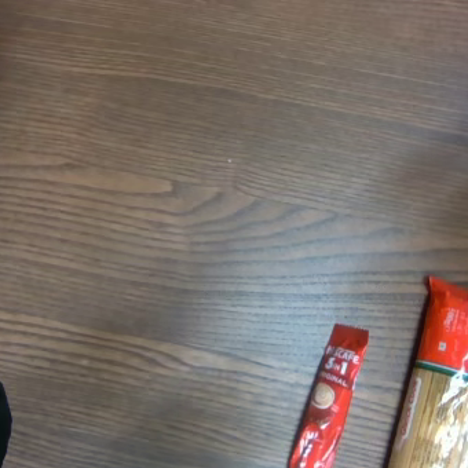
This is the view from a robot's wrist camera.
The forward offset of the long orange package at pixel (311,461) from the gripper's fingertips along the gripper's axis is 13.9 centimeters.
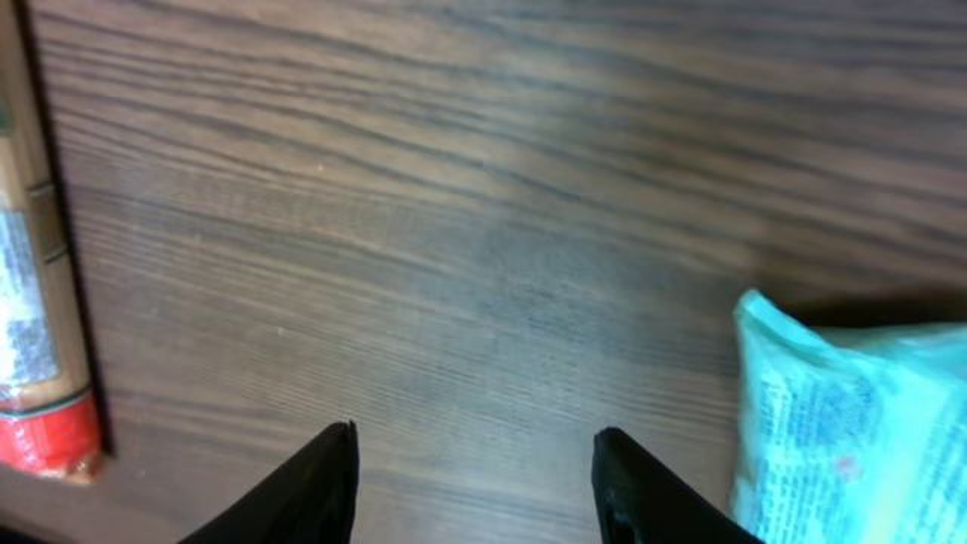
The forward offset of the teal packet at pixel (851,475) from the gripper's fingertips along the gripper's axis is 3.1 centimeters.
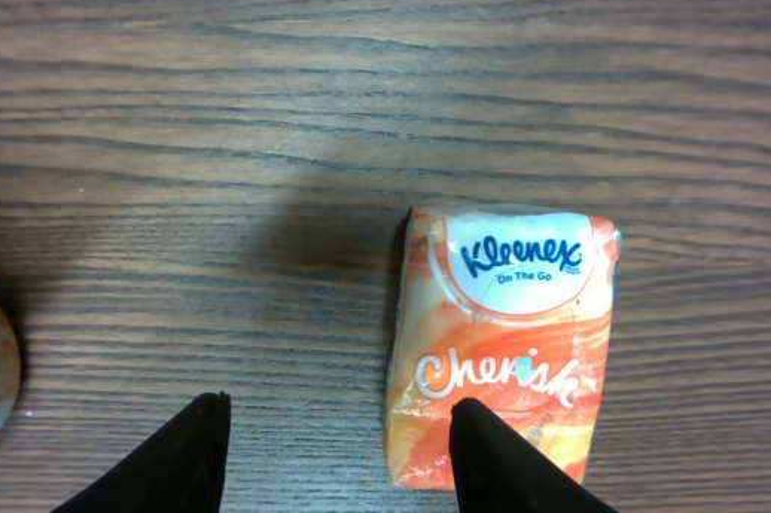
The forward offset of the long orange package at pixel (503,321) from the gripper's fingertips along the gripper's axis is 2.9 centimeters.
